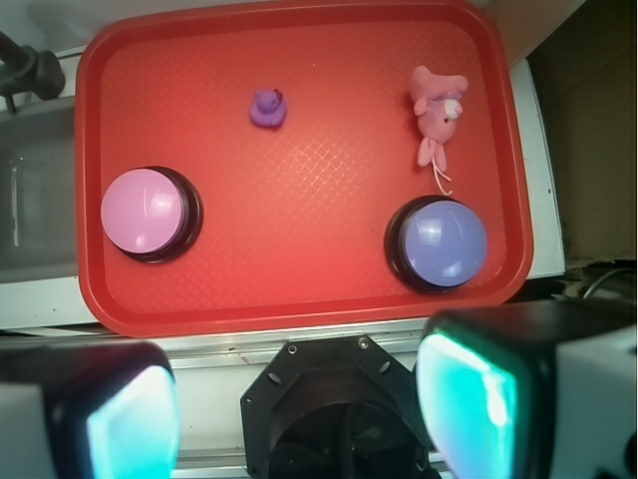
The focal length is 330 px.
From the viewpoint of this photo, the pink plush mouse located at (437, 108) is 0.28 metres away.
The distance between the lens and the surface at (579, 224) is 0.31 metres.
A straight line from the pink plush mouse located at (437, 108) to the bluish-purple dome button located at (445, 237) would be 0.11 metres long.
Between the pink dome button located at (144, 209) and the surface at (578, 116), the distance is 0.41 metres.
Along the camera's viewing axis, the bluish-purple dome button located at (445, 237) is 0.27 metres out.
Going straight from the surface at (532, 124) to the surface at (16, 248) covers 0.54 metres.
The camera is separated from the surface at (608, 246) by 0.28 metres.
